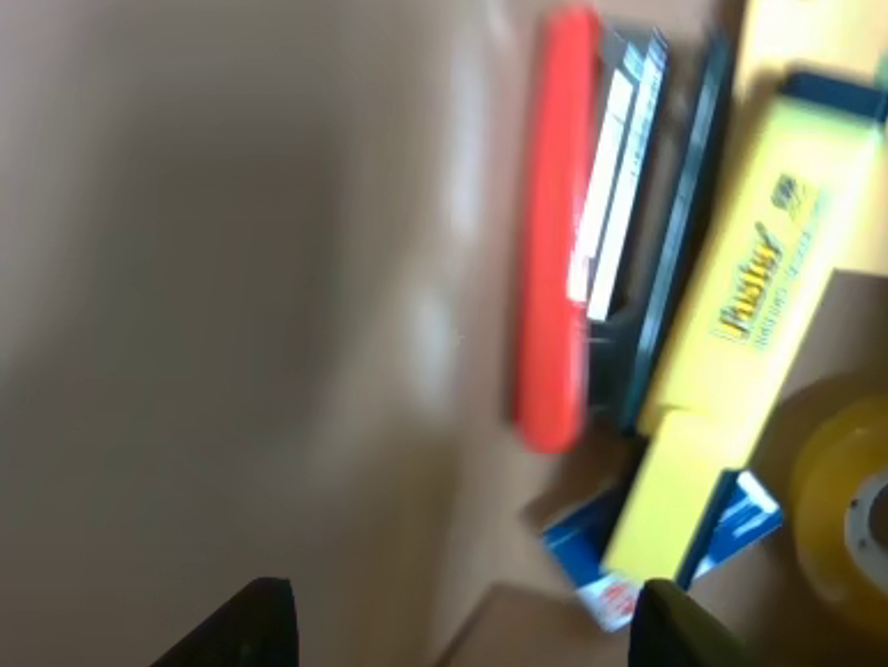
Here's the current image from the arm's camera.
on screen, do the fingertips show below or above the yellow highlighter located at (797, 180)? below
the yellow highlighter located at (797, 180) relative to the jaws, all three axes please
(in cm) 7.0 centimetres right, 3.7 centimetres up, 8.0 centimetres forward
